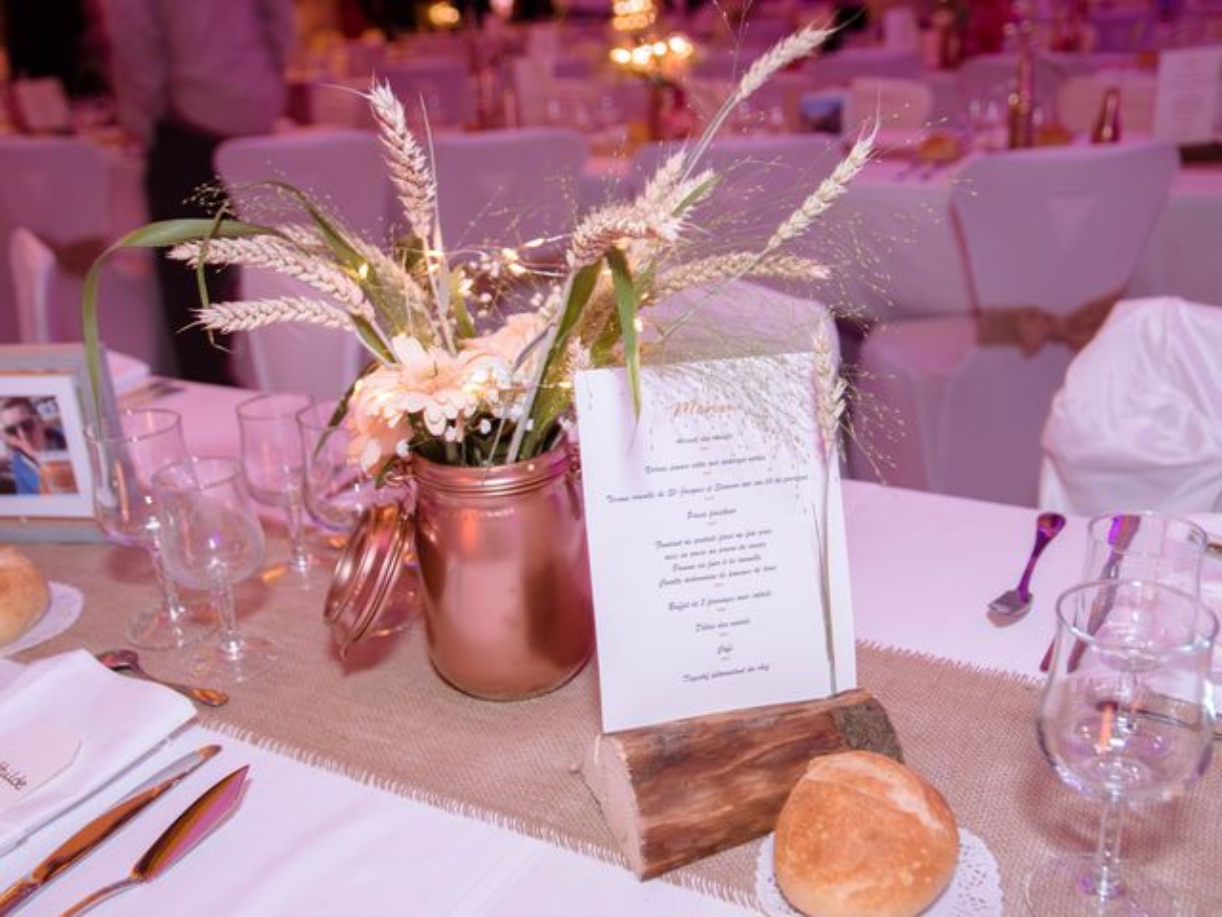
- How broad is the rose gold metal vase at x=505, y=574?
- 10.2 centimetres
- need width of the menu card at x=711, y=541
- 14.2 centimetres
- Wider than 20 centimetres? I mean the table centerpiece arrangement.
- yes
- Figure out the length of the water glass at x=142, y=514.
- 16.8 centimetres
